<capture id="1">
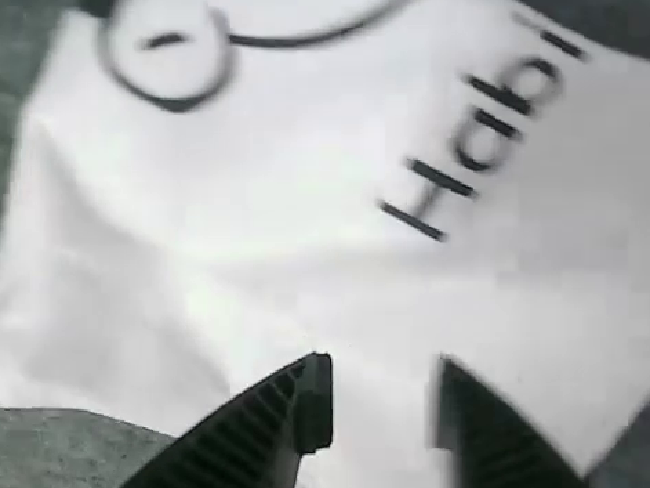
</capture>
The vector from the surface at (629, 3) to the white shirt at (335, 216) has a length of 0.088 m.
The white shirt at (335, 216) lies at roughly 0.171 m from the camera.
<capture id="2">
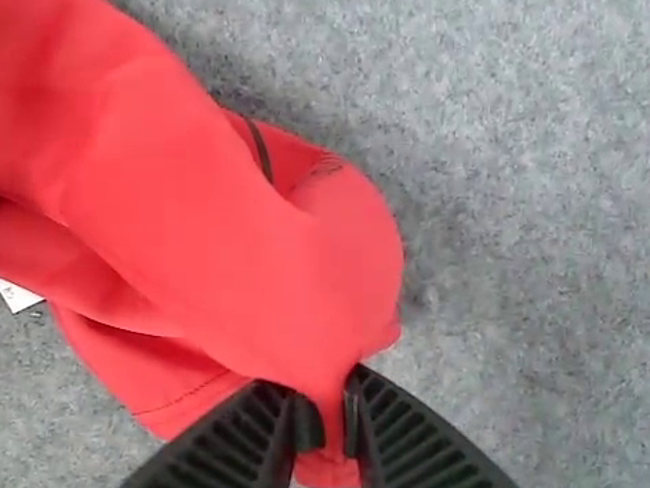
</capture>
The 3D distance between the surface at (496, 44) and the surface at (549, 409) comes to 0.176 m.
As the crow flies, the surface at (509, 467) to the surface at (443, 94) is 0.183 m.
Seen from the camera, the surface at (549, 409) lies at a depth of 0.299 m.
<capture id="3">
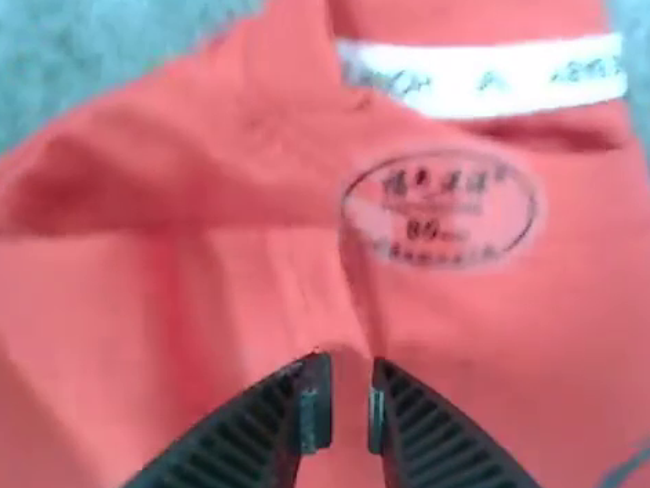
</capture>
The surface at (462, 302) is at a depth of 0.134 m.
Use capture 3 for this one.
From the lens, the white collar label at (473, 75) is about 0.123 m away.
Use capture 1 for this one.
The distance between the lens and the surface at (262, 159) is 0.167 m.
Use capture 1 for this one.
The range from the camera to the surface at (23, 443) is 0.222 m.
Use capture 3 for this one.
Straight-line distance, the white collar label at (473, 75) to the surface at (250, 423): 0.078 m.
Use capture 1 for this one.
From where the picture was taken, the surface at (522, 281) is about 0.173 m away.
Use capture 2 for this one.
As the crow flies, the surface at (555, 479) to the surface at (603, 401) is 0.046 m.
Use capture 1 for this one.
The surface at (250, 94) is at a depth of 0.160 m.
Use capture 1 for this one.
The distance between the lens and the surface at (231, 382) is 0.201 m.
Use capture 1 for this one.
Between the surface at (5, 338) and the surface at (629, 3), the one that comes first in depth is the surface at (629, 3).
